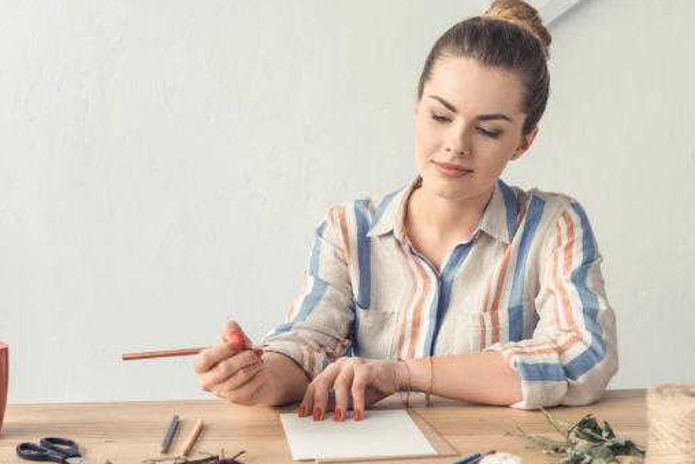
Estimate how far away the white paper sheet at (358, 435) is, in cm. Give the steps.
Opposite edges: (285, 438), (427, 432)
True size across the view ≈ 16.6 cm
Size in pixels = sqrt((427 - 285)^2 + (438 - 432)^2) = 142 px
Focal length ≈ 1060 px
Depth = focal length * true size / size in pixels = 1060 * 16.6 / 142 = 123.9 cm
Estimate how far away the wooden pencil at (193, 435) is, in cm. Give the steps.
Opposite edges: (202, 419), (183, 456)
True size across the view ≈ 4.7 cm
Size in pixels = sqrt((202 - 183)^2 + (456 - 419)^2) = 42 px
Depth = focal length * true size / size in pixels = 1060 * 4.7 / 42 = 118.6 cm
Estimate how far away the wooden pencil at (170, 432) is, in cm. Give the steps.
Opposite edges: (178, 414), (162, 454)
True size across the view ≈ 4.9 cm
Size in pixels = sqrt((178 - 162)^2 + (454 - 414)^2) = 43 px
Depth = focal length * true size / size in pixels = 1060 * 4.9 / 43 = 120.8 cm
